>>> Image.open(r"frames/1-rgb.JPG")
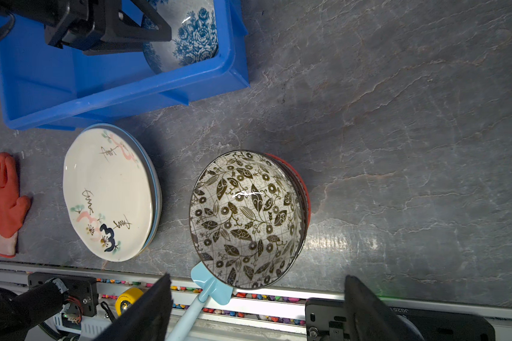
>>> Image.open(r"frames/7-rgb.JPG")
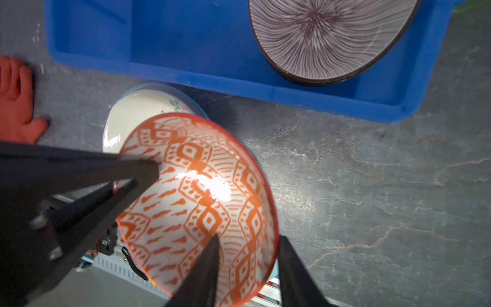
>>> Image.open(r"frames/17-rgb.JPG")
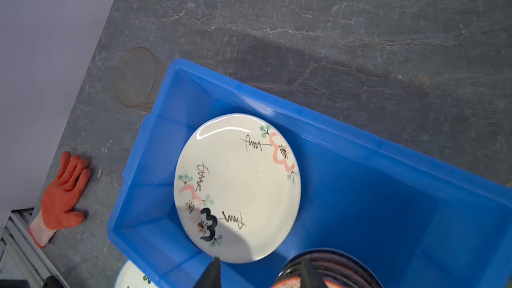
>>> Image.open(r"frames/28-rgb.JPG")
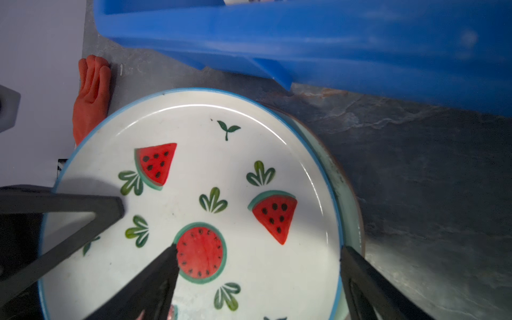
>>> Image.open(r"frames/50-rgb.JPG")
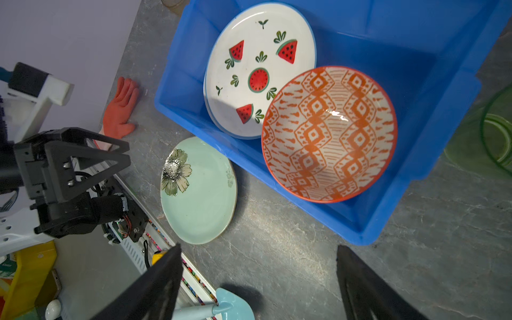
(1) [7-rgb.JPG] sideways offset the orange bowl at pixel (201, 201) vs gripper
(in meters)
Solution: 0.04 m left or so.
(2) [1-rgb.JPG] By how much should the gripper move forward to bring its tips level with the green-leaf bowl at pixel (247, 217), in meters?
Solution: 0.12 m or so.
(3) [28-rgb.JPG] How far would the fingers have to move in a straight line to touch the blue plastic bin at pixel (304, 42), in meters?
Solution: My estimate: 0.09 m.
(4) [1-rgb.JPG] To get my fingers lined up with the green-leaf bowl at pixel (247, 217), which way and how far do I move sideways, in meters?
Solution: Maybe 0.01 m left.
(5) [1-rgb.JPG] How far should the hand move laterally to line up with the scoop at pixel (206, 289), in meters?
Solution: 0.08 m left to line up with the scoop at pixel (206, 289).
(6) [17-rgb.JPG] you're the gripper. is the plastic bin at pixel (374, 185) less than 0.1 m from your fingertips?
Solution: no
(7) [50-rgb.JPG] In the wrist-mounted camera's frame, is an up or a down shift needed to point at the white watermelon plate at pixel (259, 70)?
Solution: Up in the wrist-cam view.
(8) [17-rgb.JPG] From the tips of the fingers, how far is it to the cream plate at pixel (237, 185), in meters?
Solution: Something like 0.21 m.
